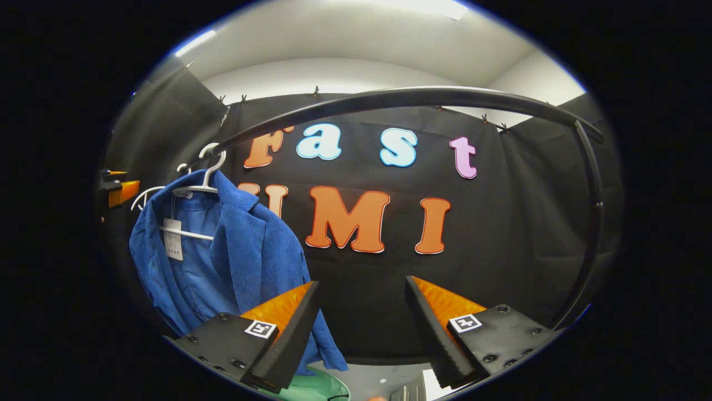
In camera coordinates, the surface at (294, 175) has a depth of 832 mm.
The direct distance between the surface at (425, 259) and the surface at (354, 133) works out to 832 mm.
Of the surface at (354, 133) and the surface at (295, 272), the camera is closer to the surface at (295, 272).
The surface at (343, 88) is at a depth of 941 mm.
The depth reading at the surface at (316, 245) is 819 mm.
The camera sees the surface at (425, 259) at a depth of 842 mm.
